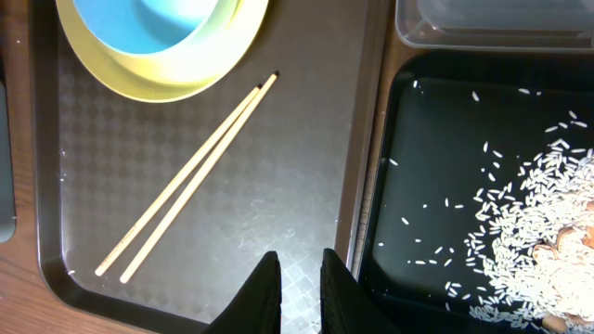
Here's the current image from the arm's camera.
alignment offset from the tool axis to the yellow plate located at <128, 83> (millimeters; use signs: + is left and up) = [141, 29]
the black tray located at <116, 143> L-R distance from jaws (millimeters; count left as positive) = 163
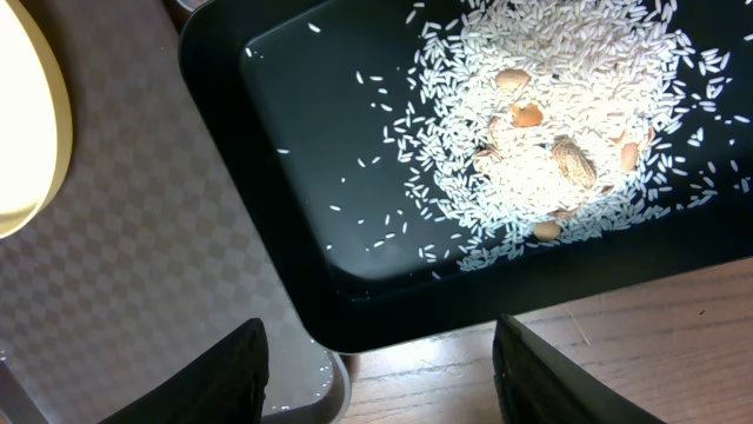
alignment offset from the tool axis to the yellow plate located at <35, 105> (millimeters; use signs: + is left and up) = [215, 32]
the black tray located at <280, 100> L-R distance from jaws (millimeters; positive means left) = 53
